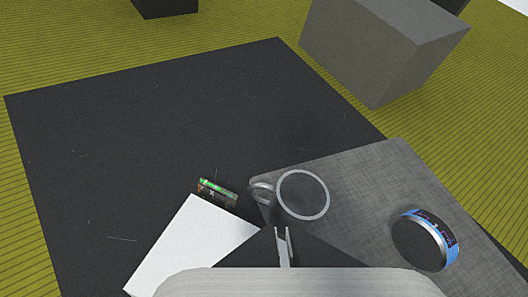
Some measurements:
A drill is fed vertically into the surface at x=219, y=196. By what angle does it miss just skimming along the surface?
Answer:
1°.
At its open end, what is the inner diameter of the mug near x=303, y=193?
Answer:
2.6 in.
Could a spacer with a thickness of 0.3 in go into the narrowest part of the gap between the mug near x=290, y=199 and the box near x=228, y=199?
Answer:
Yes.
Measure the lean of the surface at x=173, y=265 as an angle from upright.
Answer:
90°.
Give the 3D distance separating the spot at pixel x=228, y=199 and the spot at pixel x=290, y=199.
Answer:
4.3 in.
